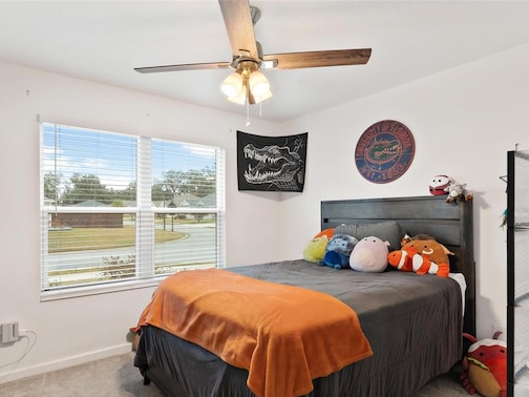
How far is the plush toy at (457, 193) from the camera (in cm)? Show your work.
Opposite edges: (446, 197), (472, 197)
Actual span: about 21.0 cm
Apparent span = 472 - 446 = 26 px
Focal length: about 330 px
Depth = focal length * actual span / apparent span = 330 * 21.0 / 26 = 266.5 cm
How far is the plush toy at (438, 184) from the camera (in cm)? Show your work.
Opposite edges: (429, 185), (450, 185)
Actual span: about 18.3 cm
Apparent span = 450 - 429 = 21 px
Depth = focal length * actual span / apparent span = 330 * 18.3 / 21 = 287.6 cm
